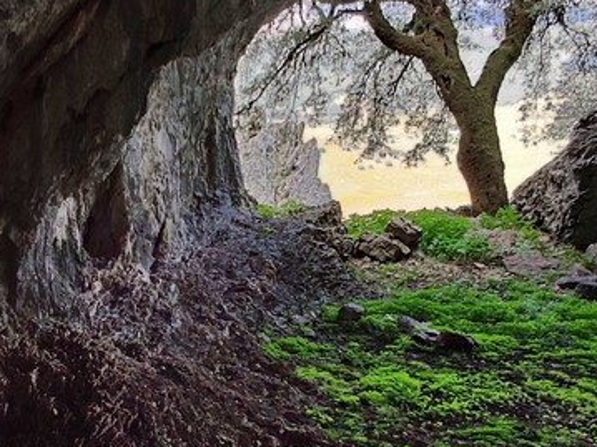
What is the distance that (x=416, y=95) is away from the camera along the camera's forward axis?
13.2 metres

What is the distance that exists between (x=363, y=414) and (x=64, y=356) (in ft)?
6.07

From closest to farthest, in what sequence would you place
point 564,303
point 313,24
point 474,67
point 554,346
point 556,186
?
1. point 554,346
2. point 564,303
3. point 556,186
4. point 313,24
5. point 474,67

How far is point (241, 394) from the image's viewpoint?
15.8 feet

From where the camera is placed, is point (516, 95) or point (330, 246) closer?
point (330, 246)

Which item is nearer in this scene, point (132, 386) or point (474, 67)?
point (132, 386)

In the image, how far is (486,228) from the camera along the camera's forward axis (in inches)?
399

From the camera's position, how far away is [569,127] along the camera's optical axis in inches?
484

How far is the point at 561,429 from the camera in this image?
4598 millimetres

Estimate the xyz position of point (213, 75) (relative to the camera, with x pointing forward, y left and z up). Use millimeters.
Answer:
(7416, 785, 1440)

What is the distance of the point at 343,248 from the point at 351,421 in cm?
415

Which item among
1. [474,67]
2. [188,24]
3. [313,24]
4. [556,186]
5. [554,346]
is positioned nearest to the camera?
[188,24]

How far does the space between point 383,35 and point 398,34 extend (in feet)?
0.81

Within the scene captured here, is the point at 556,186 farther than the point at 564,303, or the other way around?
the point at 556,186

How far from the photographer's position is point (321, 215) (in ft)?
30.3

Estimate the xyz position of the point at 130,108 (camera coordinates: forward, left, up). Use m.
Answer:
(4.19, 0.87, 0.62)

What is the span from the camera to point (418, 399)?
5017 millimetres

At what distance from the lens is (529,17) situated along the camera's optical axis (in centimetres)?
1156

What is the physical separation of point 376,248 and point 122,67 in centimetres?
541

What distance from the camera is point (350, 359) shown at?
582 centimetres

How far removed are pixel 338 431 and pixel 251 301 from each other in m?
2.02

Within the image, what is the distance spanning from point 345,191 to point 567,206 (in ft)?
32.8

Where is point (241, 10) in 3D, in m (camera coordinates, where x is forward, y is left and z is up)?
(4.95, 0.35, 1.39)
